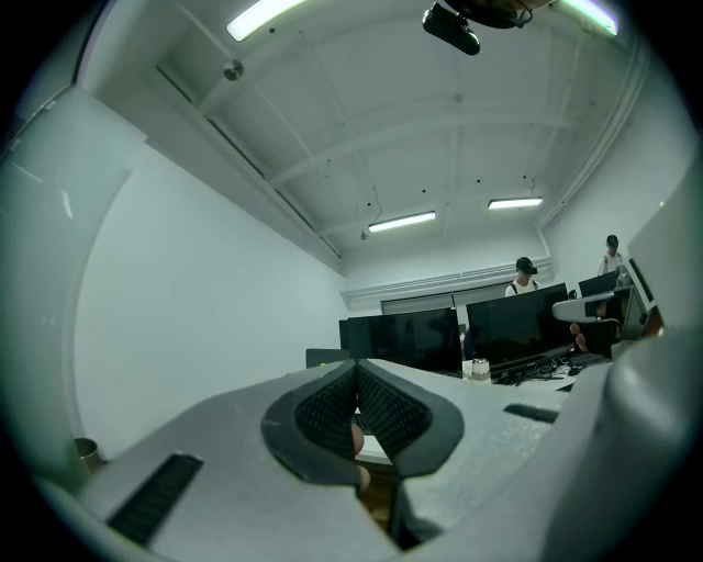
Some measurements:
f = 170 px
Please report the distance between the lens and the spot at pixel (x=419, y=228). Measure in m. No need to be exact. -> 3.8 meters
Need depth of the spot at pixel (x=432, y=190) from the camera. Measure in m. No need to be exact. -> 2.8 meters
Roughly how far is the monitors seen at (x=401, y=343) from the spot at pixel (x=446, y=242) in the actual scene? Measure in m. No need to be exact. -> 3.8 meters
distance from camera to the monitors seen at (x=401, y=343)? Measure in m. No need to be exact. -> 0.8 meters
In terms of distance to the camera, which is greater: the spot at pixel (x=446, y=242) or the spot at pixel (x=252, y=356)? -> the spot at pixel (x=446, y=242)
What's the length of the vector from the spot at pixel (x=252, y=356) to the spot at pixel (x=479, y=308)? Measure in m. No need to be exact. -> 2.0 meters
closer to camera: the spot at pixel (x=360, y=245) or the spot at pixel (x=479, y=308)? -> the spot at pixel (x=479, y=308)
